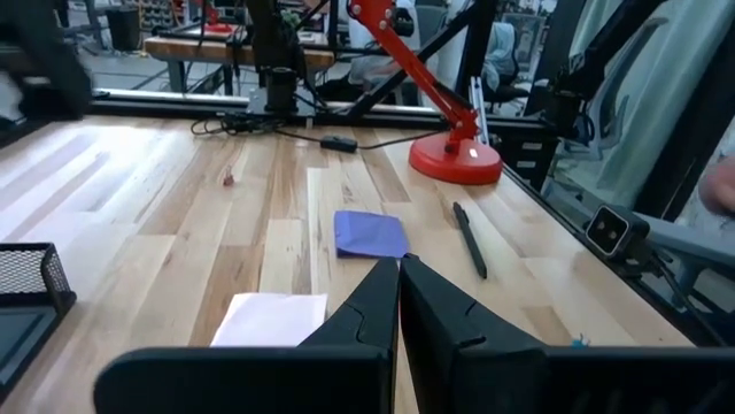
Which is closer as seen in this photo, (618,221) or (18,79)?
(18,79)

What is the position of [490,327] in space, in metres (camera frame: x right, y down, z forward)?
(0.021, 0.020, 0.065)

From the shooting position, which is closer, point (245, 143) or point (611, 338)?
point (611, 338)

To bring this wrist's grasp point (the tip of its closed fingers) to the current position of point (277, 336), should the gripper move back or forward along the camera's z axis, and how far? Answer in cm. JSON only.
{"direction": "forward", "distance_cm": 16.4}

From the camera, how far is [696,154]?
6.450 feet

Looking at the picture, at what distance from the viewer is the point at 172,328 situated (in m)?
0.27

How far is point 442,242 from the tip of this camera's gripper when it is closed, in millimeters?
310

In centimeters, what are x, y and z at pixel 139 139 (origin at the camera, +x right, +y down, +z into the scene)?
(-36.1, -11.0, 57.7)

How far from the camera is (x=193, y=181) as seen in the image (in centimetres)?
47.4

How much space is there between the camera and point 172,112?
26.58 inches

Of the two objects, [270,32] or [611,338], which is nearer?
[611,338]

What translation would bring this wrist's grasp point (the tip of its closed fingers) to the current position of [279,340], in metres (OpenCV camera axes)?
(-0.075, 0.075, 0.157)

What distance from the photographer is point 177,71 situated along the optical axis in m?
1.57

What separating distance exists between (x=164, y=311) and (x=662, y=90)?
2.63 m

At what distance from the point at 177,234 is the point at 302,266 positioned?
0.14m

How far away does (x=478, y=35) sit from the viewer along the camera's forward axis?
0.72 meters

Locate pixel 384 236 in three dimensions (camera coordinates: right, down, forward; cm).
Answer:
(1.5, 2.8, 40.3)

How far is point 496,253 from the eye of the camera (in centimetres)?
40.1

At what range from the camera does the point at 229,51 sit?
1.56 m

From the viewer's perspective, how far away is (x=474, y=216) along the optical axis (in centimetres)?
46.5

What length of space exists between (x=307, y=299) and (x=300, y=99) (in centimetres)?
51.8

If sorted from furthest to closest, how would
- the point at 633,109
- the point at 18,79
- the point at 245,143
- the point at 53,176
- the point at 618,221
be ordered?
the point at 633,109 → the point at 245,143 → the point at 53,176 → the point at 618,221 → the point at 18,79

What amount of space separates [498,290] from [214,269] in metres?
0.26

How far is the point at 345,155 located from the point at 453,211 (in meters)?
0.21

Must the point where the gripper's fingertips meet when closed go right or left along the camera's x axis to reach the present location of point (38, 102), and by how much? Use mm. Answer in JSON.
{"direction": "left", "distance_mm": 155}

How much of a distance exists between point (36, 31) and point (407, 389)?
10.92 inches

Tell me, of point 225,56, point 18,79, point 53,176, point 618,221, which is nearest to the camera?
point 18,79
